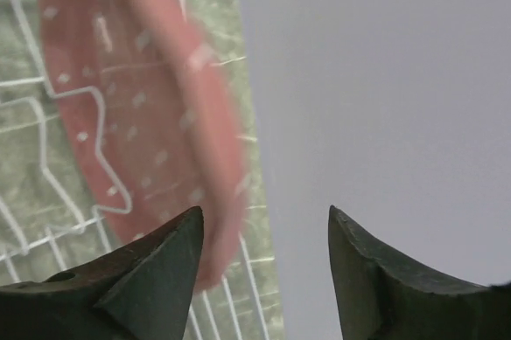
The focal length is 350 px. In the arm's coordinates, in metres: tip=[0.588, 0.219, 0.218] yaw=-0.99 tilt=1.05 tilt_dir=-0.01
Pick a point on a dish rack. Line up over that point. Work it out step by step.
Dish rack: at (48, 229)
Spot straight below the gripper: (111, 182)
Error right in the image ≈ -0.049 m
Error up in the image ≈ -0.034 m
Image right, in the arm's axes = (cos(yaw), sin(yaw)) = (cos(-0.99), sin(-0.99)) = (0.549, -0.836)
Image up, in the arm's axes = (-sin(yaw), cos(yaw)) = (0.836, 0.549)
Move = error right × image right + error up × image up = -0.049 × (0.549, -0.836) + (-0.034) × (0.836, 0.549) = (-0.055, 0.022) m
Goal = tip + move = (0.588, 0.219) + (-0.055, 0.022) = (0.533, 0.241) m
Distance to move = √((-0.055)² + 0.022²) = 0.059 m
Already lined up (within 0.02 m)? 0.059 ≥ 0.02, so no
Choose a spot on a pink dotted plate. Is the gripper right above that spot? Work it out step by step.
Pink dotted plate: at (145, 107)
Spot straight below the gripper: (111, 182)
Error right in the image ≈ -0.023 m, ignoring height (the point only appears right of the landing spot because of the viewpoint)
Error up in the image ≈ 0.050 m
Image right, in the arm's axes = (cos(yaw), sin(yaw)) = (cos(-0.99), sin(-0.99)) = (0.549, -0.836)
Image up, in the arm's axes = (-sin(yaw), cos(yaw)) = (0.836, 0.549)
Move = error right × image right + error up × image up = -0.023 × (0.549, -0.836) + 0.050 × (0.836, 0.549) = (0.029, 0.047) m
Goal = tip + move = (0.588, 0.219) + (0.029, 0.047) = (0.617, 0.266) m
Distance to move = √(0.029² + 0.047²) = 0.055 m
Lined up (within 0.02 m)? 0.055 ≥ 0.02, so no
